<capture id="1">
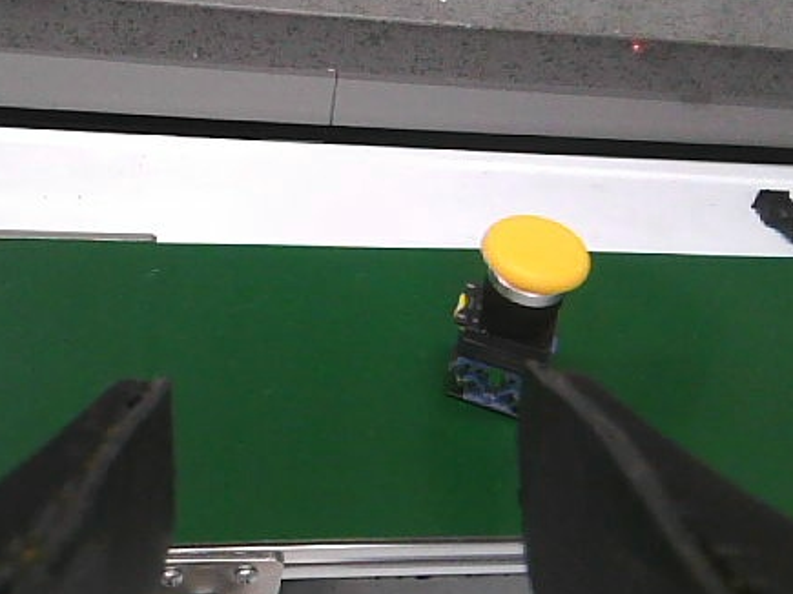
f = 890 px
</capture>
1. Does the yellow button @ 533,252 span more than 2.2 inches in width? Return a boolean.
False
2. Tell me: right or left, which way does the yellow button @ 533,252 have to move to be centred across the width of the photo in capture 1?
left
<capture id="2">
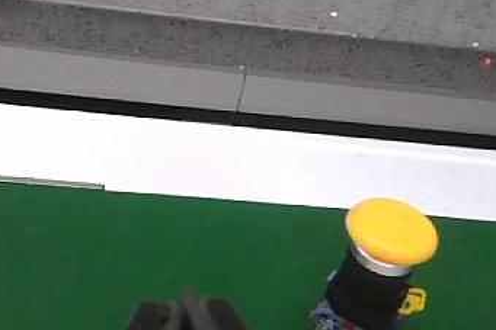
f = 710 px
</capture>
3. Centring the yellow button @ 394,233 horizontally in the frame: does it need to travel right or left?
left
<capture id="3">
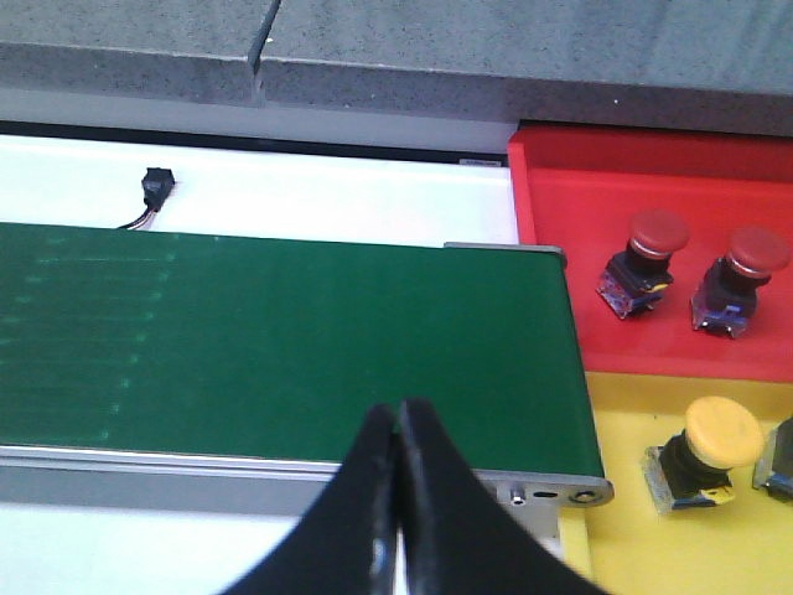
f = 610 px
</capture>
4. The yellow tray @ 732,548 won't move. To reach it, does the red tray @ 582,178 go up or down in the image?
down
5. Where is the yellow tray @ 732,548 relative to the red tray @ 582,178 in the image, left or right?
right
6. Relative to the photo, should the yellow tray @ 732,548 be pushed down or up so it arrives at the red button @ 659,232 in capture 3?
up
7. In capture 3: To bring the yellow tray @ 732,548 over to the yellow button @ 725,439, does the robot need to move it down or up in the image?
up
